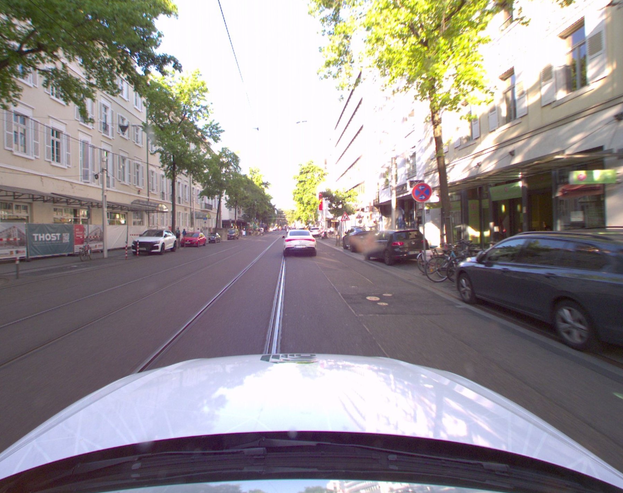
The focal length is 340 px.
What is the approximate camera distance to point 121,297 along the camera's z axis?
7588 millimetres

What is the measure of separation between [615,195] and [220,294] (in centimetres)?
1067

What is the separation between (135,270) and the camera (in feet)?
42.2

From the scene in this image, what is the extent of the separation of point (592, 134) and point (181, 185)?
42281 millimetres

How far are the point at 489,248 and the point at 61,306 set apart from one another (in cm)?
868

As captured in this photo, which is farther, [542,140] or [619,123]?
[542,140]

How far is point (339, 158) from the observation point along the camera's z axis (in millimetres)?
56581

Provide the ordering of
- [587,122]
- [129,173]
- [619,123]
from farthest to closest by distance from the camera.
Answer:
[129,173], [587,122], [619,123]

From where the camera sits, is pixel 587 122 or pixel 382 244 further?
pixel 382 244

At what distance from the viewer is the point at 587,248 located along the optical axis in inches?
180

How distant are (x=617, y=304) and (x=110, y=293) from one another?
30.3ft

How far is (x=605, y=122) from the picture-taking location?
9682mm

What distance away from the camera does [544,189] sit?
14579mm

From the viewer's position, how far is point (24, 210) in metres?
17.2

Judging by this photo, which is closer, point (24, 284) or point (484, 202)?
point (24, 284)

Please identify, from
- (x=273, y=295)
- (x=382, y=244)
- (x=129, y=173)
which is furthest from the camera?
(x=129, y=173)

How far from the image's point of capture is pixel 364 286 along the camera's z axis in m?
8.83

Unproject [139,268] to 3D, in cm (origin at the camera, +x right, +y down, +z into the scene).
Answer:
(-708, 88, 1328)

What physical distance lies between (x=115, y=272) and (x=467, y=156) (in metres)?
16.3

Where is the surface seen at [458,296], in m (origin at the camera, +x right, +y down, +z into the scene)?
(3.15, 1.06, 7.83)

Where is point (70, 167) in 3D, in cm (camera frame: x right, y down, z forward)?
(-1591, -512, 2061)

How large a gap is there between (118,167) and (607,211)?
30.1 meters

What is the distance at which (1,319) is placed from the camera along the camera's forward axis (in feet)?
18.7
